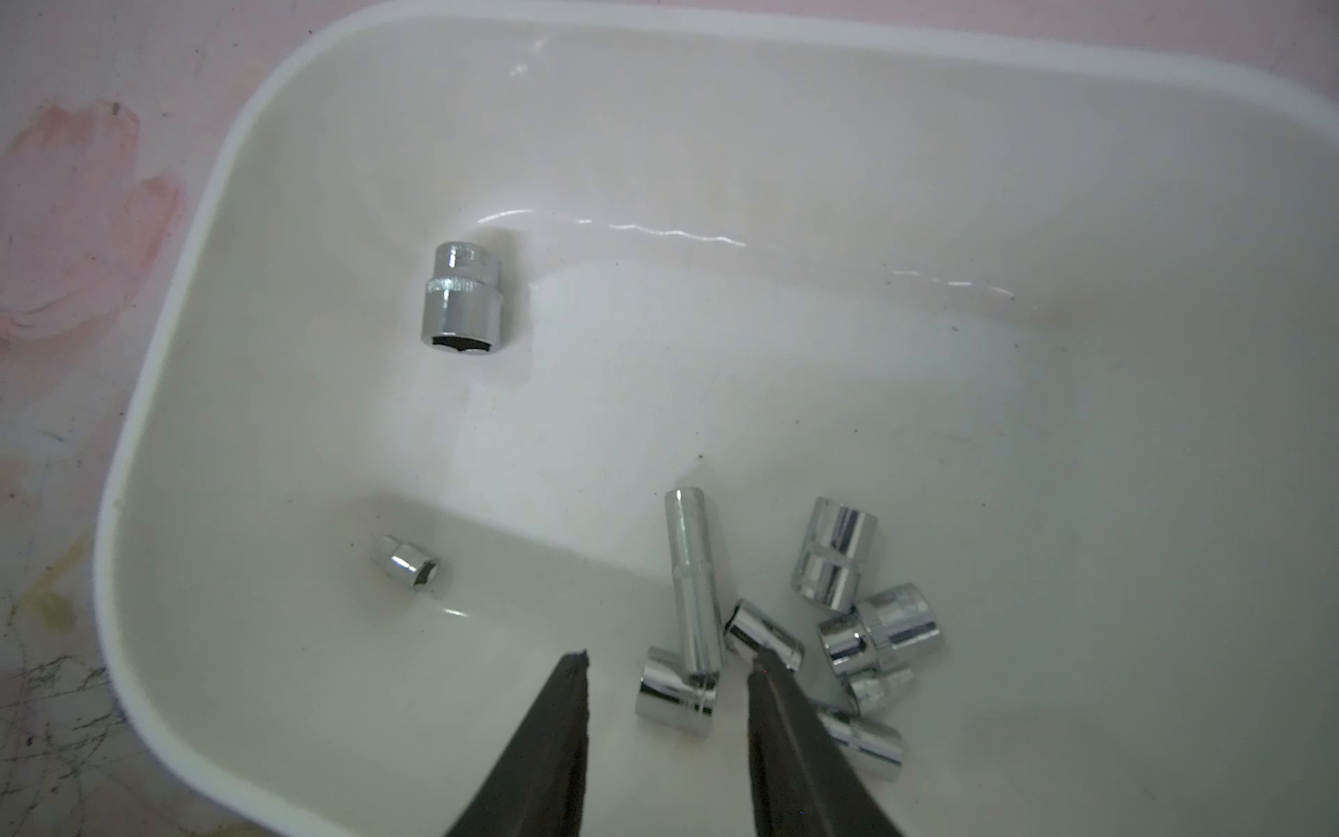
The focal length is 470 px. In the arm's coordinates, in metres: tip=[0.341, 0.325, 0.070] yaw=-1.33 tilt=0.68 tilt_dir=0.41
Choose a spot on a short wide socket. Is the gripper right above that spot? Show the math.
Short wide socket: at (676, 702)
Spot straight below the gripper: (684, 625)
Gap right in the picture ~ -0.004 m
Gap up in the picture ~ -0.023 m
Picture right, in the arm's axes = (cos(yaw), sin(yaw)) = (cos(-1.33), sin(-1.33)) = (0.238, -0.971)
Picture up, in the arm's axes = (-sin(yaw), cos(yaw)) = (0.971, 0.238)
Move = gap right * picture right + gap up * picture up = -0.004 * (0.238, -0.971) + (-0.023) * (0.971, 0.238) = (-0.023, -0.002) m
Target = tip + move = (0.341, 0.325) + (-0.023, -0.002) = (0.318, 0.323) m
Distance to move = sqrt((-0.023)**2 + (-0.002)**2) = 0.023 m
Lined up (within 0.02 m)? 0.023 >= 0.02, so no
